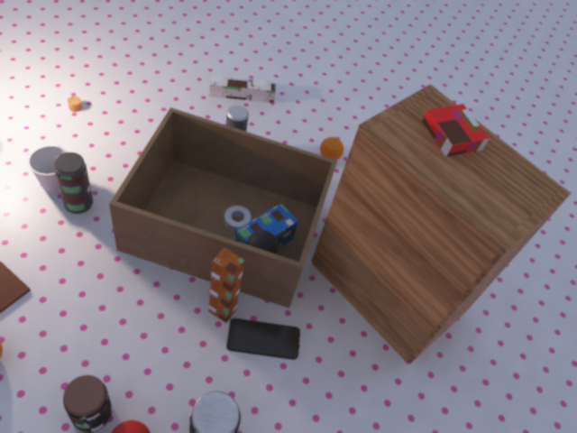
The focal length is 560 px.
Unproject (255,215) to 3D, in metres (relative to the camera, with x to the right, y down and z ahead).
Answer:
(-0.079, -0.003, 1.352)

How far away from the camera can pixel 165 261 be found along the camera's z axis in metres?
1.216

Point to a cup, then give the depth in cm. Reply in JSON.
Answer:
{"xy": [45, 166], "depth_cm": 130.8}

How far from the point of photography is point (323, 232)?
1202 millimetres

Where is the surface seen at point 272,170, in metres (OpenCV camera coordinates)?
(-0.037, -0.108, 1.339)

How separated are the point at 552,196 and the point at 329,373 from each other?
54.5 centimetres

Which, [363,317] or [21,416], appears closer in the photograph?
[21,416]

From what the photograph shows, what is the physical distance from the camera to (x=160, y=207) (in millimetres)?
1322

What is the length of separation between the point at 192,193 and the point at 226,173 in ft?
0.326

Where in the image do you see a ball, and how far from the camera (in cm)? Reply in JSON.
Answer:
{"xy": [263, 241], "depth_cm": 114.8}

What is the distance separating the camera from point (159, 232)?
1.134 metres

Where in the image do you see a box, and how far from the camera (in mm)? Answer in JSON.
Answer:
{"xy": [454, 130], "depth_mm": 937}

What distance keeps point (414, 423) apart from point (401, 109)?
0.611 metres

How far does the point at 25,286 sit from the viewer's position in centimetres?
115.0

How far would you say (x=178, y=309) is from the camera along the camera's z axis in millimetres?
1180

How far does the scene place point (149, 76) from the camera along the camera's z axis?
1585mm

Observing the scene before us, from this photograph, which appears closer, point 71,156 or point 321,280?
point 71,156

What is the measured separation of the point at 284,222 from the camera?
4.129 feet

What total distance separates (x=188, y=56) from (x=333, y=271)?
0.825 metres

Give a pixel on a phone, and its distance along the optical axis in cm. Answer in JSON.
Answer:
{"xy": [263, 338], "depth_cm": 116.2}
